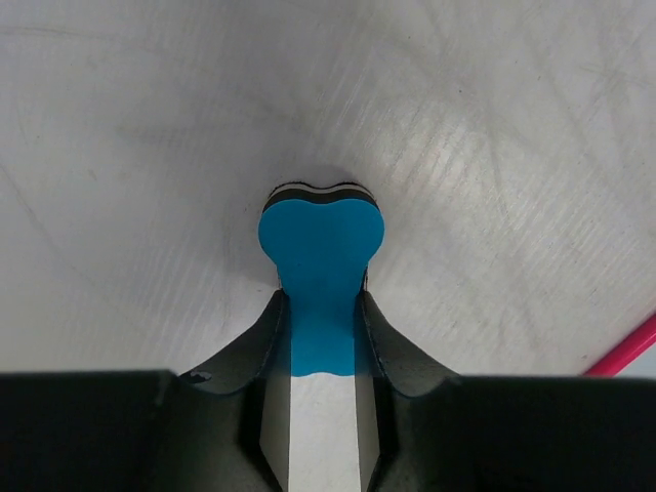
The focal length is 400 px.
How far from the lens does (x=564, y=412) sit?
3.2 centimetres

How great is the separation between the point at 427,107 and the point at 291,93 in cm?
4.3

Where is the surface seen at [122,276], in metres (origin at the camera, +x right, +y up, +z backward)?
(-0.076, -0.008, -0.156)

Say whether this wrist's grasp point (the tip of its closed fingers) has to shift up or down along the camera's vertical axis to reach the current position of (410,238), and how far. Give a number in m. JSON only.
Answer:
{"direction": "up", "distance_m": 0.024}

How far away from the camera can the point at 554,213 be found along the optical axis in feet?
0.472

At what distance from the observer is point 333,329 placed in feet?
0.473

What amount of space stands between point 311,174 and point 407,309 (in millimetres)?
68

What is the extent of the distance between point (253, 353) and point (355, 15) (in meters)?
0.097

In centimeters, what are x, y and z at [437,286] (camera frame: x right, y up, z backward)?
(4.7, -1.2, -15.9)

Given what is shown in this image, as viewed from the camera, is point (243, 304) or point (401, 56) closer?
point (401, 56)

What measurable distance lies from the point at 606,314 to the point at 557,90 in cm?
9.8

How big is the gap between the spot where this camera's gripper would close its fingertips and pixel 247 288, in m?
0.029

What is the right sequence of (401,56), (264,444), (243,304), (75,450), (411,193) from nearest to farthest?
(75,450) → (264,444) → (401,56) → (411,193) → (243,304)

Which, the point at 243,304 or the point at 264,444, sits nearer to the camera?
the point at 264,444

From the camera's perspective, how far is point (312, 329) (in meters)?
0.144

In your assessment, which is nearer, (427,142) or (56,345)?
(427,142)

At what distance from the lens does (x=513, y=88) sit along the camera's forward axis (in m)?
0.124

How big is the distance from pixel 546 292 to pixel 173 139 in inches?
5.96

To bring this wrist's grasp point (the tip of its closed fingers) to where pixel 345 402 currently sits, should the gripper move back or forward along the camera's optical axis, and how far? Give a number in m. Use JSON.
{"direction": "forward", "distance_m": 0.040}

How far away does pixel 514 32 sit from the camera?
0.382 ft

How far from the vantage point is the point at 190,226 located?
0.480 ft

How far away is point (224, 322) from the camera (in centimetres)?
16.7

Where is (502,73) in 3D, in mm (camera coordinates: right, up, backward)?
(57, 56, -122)

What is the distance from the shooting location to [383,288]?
0.524ft

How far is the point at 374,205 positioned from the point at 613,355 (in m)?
0.136

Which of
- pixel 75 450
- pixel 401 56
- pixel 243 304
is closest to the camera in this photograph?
pixel 75 450

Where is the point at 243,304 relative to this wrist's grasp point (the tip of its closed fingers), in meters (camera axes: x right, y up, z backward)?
(-0.029, -0.002, -0.013)
